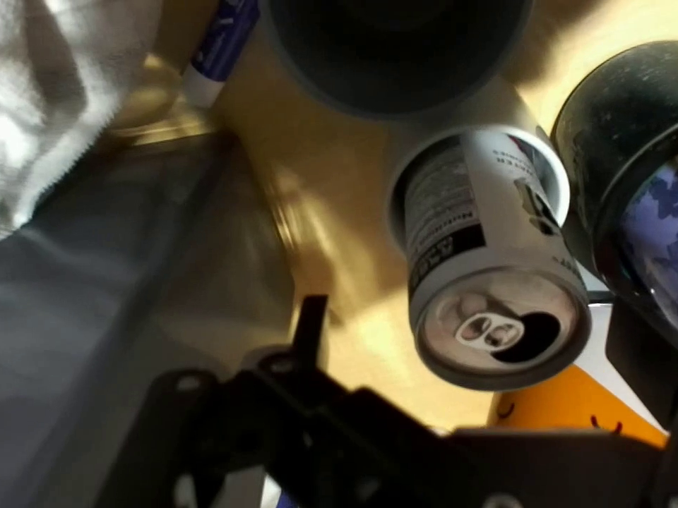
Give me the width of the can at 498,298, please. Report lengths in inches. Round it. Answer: 2in
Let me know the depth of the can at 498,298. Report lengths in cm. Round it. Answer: 17cm
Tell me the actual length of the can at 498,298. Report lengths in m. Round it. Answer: 0.11m
